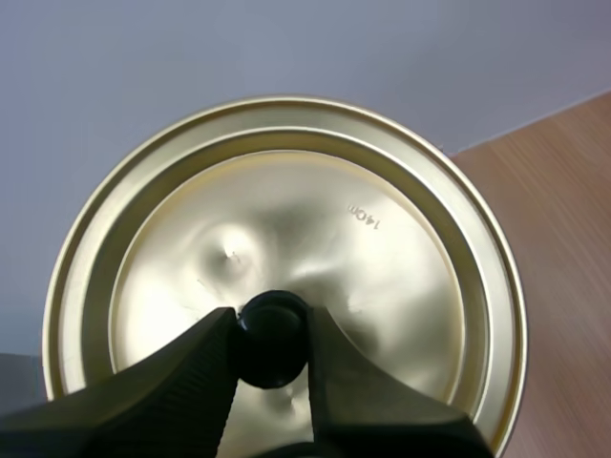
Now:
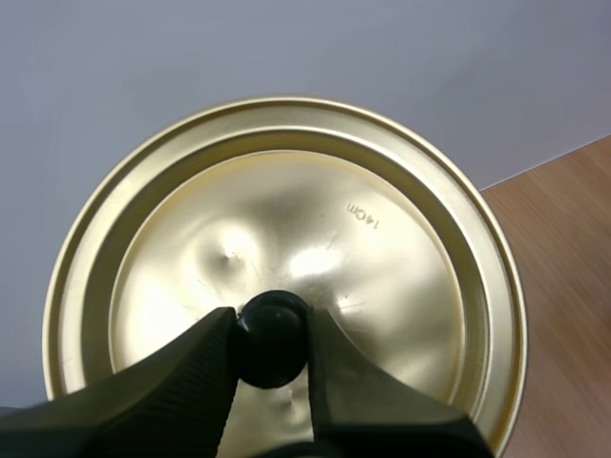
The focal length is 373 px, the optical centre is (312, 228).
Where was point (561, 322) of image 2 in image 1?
[579, 280]
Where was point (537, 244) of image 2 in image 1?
[557, 197]
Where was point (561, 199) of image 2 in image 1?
[588, 149]
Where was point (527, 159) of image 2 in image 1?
[554, 103]
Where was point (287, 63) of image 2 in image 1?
out of view
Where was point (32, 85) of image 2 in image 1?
out of view
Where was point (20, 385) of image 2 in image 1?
[11, 333]
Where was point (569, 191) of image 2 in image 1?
[597, 139]
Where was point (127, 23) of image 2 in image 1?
out of view
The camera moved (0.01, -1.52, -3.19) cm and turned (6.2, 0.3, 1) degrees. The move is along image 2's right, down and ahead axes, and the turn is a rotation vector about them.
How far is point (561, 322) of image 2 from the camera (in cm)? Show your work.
Match in image 1: (579, 280)
Lens distortion: small
Without the rotation = (579, 280) rotated by (-6.2, -0.3, -1) degrees = (583, 317)
Disparity in x = 583 - 561 = 22 px
Pixels from centre = 583 - 312 = 271 px
Depth = (focal length * move right - pixels from centre * move ahead) / disparity = (373 * 0.01 - 271 * (-3.19)) / 22 = (3.73 - (-864.49)) / 22 = 868.22 / 22 = 39.5 cm
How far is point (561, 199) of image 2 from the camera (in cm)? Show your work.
Match in image 1: (588, 149)
Lens distortion: small
Without the rotation = (588, 149) rotated by (-6.2, -0.3, -1) degrees = (579, 186)
Disparity in x = 579 - 561 = 18 px
Pixels from centre = 579 - 312 = 267 px
Depth = (focal length * move right - pixels from centre * move ahead) / disparity = (373 * 0.01 - 267 * (-3.19)) / 18 = (3.73 - (-851.73)) / 18 = 855.46 / 18 = 47.5 cm
